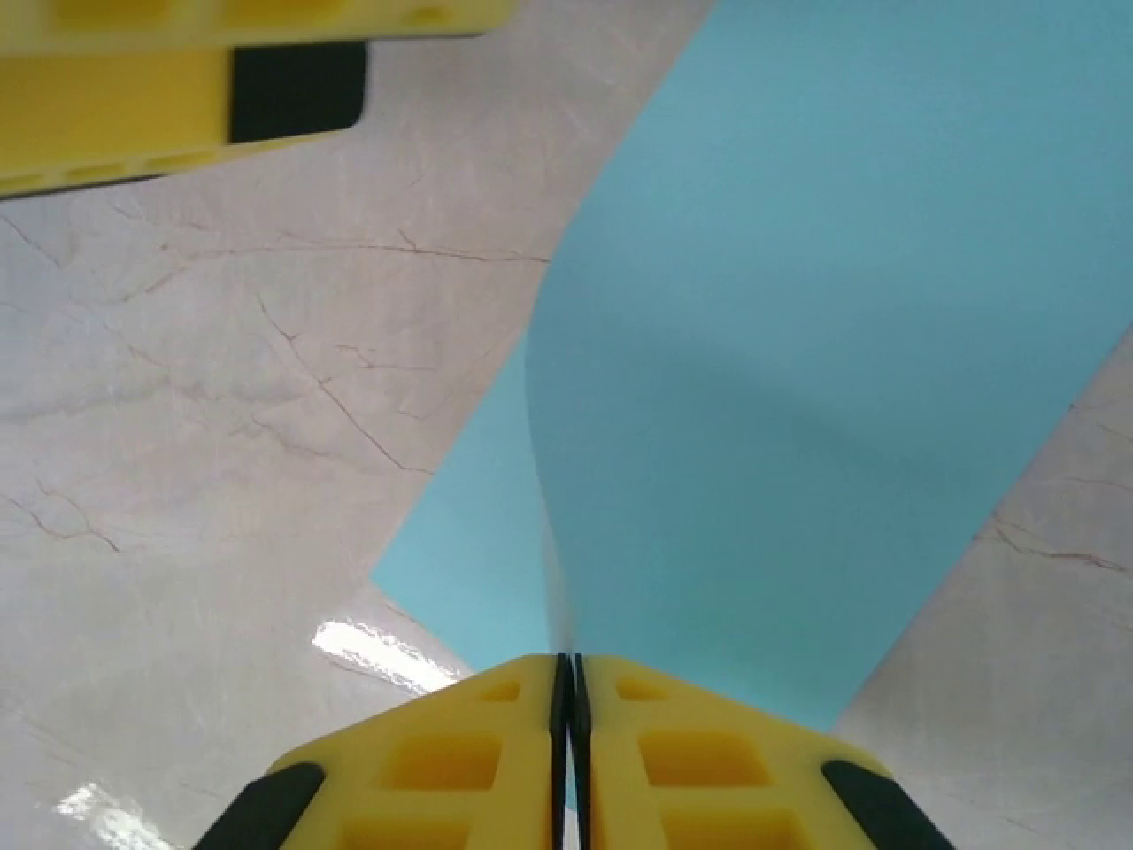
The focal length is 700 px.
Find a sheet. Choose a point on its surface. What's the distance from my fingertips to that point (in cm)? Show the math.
Where the fingertips would meet: pixel (569, 689), depth ≈ 9.3 cm
Sheet: pixel (815, 392), depth ≈ 13.6 cm
Ahead = object depth - fingertip depth = 13.6 - 9.3 = 4.3 cm
Right of the fingertips ≈ 4.9 cm
Down from the fingertips ≈ -4.2 cm
Total distance = sqrt(ahead^2 + right^2 + down^2) = sqrt(4.3^2 + 4.9^2 + (-4.2)^2) = 7.8 cm
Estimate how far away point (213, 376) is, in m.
0.179
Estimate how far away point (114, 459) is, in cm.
18.8
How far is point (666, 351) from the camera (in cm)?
14.5
